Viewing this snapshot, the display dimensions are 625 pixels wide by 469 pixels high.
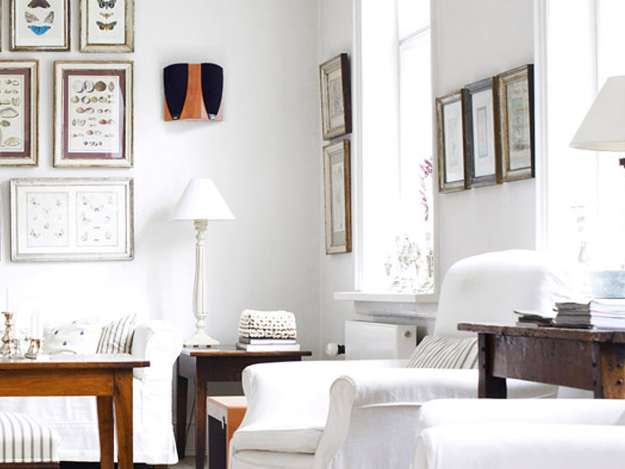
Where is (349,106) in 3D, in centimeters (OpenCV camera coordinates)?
(19, -65, 658)

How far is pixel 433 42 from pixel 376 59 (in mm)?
921

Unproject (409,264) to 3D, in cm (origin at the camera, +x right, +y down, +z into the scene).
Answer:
(45, 14, 598)

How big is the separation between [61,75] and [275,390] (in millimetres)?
3356

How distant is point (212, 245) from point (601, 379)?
452cm

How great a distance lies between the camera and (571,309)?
9.74 ft

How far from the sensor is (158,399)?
6118 millimetres

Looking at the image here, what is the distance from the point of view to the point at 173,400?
267 inches

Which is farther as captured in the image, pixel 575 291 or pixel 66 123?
pixel 66 123

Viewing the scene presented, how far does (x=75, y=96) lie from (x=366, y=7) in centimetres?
169

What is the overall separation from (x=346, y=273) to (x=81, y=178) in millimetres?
1544

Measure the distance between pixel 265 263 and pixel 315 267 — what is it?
282 millimetres

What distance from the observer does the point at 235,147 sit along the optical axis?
713 cm

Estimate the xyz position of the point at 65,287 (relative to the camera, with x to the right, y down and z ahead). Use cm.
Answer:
(-133, 29, 695)

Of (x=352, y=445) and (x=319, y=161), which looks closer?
(x=352, y=445)

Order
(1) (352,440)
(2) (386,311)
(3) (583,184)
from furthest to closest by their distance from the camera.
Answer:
1. (2) (386,311)
2. (3) (583,184)
3. (1) (352,440)

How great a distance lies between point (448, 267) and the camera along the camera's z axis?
5484 millimetres

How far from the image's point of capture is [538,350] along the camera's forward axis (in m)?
3.07

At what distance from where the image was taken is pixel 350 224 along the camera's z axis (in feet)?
21.5

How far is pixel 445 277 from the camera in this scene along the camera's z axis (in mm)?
4568

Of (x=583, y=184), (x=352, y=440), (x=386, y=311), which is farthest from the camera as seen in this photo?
(x=386, y=311)

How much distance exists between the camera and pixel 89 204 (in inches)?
274
